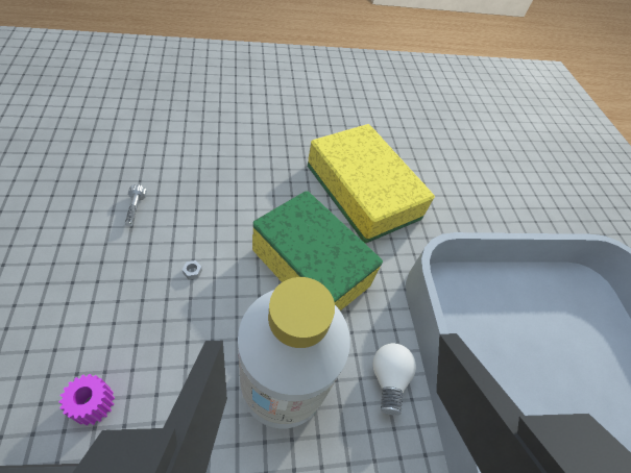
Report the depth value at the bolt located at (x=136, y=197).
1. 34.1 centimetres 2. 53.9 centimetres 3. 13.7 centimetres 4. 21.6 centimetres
1. 34.1 centimetres

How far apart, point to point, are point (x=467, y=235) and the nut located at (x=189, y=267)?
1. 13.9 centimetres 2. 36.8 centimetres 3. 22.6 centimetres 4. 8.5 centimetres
3. 22.6 centimetres

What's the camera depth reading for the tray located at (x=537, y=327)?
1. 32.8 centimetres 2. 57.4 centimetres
1. 32.8 centimetres

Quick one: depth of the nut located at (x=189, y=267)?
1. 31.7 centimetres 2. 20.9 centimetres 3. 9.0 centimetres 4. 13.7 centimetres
1. 31.7 centimetres

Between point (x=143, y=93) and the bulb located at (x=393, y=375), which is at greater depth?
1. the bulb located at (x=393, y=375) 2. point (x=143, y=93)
2. point (x=143, y=93)

